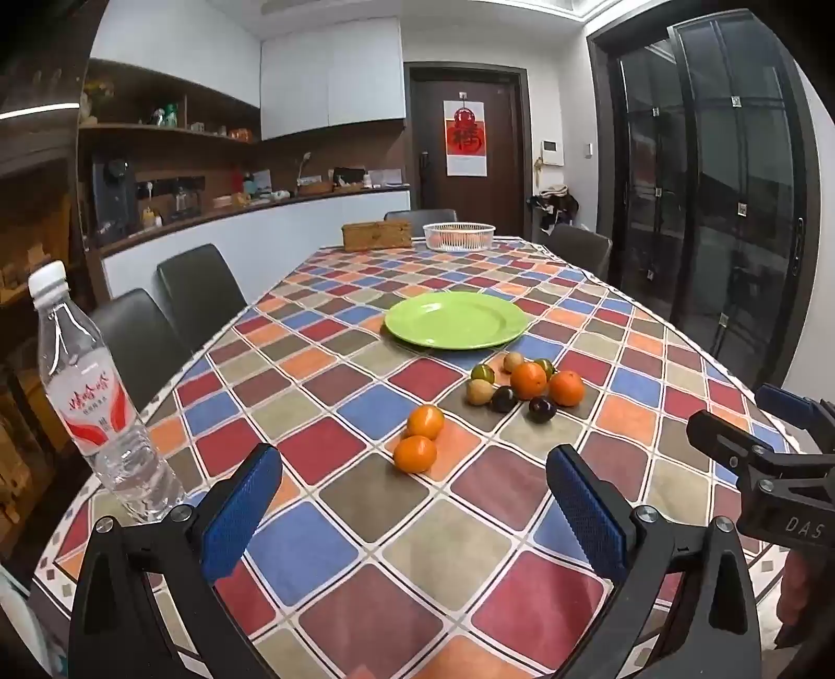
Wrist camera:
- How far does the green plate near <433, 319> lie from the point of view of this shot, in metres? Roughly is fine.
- about 0.52 m
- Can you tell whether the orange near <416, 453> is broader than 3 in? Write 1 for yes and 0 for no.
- 0
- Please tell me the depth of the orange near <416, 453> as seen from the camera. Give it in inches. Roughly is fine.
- about 10 in
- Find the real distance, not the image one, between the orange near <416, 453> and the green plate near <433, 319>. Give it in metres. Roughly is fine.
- about 0.31 m
